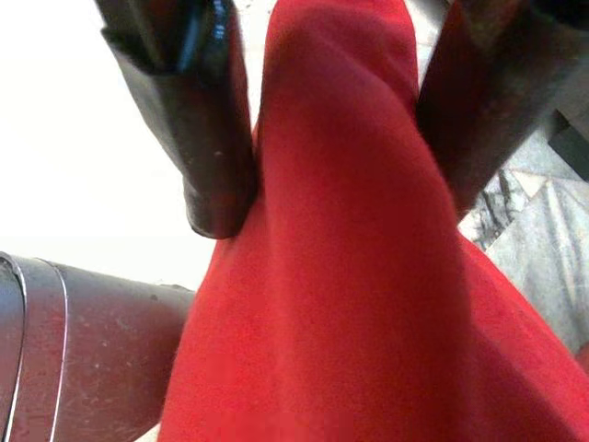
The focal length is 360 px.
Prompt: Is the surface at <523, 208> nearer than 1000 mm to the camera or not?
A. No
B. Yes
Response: B

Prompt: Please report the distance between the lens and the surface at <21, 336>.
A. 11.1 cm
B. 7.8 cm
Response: A

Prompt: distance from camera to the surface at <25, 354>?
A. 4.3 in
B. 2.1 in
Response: A

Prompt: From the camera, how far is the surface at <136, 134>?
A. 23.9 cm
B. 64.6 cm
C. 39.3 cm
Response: B

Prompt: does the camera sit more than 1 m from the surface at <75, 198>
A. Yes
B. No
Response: B

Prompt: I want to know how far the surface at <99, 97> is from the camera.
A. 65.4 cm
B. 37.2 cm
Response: A

